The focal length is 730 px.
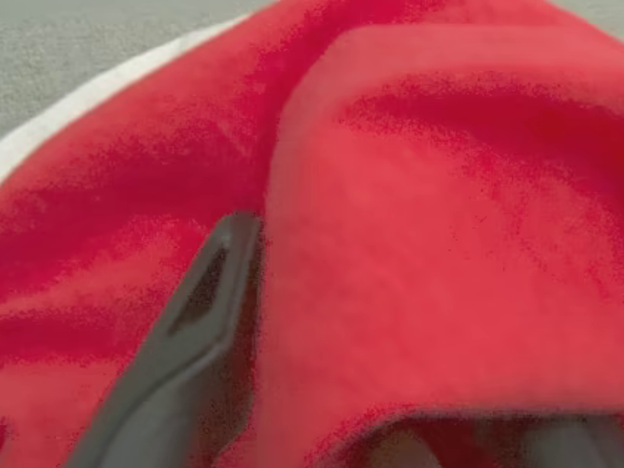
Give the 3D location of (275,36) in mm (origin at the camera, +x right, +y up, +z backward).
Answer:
(-5, 29, -106)

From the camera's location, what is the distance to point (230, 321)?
0.081 metres

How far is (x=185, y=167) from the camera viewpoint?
102 millimetres

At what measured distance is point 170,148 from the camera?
0.334ft

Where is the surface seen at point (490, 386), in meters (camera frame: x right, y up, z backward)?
(0.017, -0.015, -0.071)

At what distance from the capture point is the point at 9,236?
0.100m

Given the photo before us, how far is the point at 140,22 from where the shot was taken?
274 millimetres

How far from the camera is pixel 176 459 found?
68 mm

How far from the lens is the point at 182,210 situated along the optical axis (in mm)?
104

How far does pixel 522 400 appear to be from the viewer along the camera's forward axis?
71 millimetres

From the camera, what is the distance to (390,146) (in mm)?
87

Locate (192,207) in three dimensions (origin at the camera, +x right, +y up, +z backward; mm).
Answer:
(-17, 4, -104)
